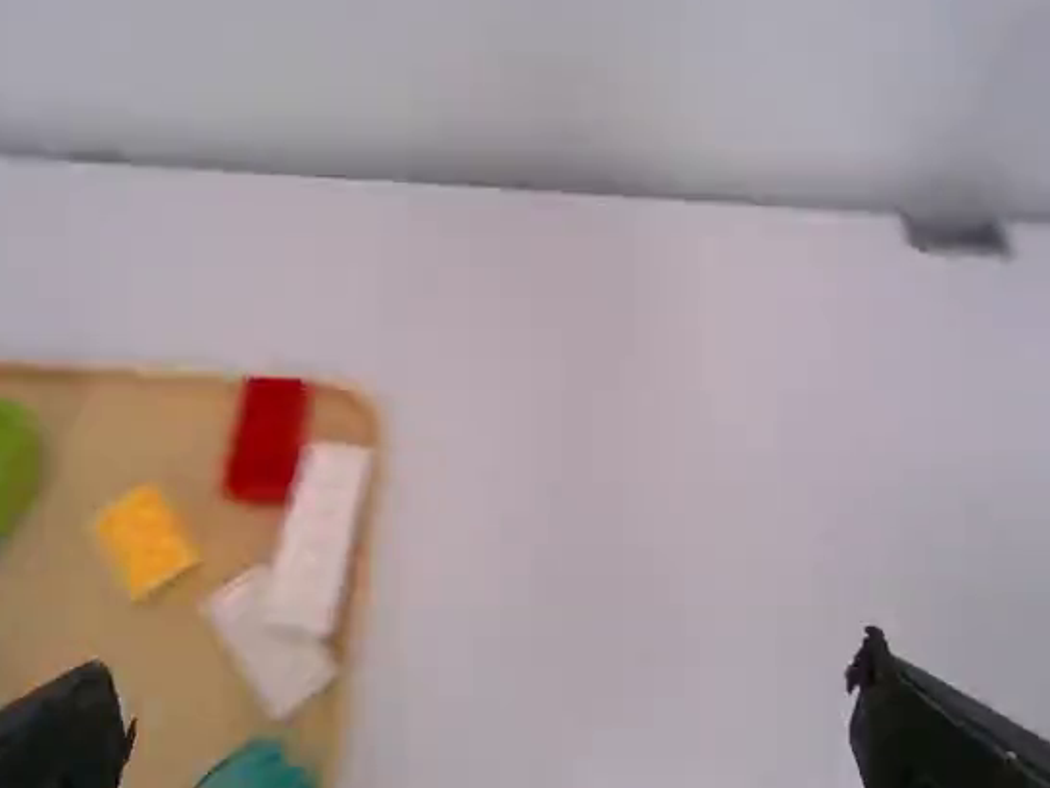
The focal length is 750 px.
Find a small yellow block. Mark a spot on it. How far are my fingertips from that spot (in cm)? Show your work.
Where the fingertips would meet: at (489, 700), depth ~ 9.5 cm
Small yellow block: at (137, 527), depth ~ 35.0 cm
Forward = object depth - fingertip depth = 35.0 - 9.5 = 25.5 cm
Right of the fingertips ~ -16.4 cm
Down from the fingertips ~ 1.2 cm
Distance = sqrt(forward**2 + right**2 + down**2) = sqrt(25.5**2 + (-16.4)**2 + 1.2**2) = 30.3 cm
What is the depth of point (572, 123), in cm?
47.4
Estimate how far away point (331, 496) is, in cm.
36.4
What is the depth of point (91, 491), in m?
0.380
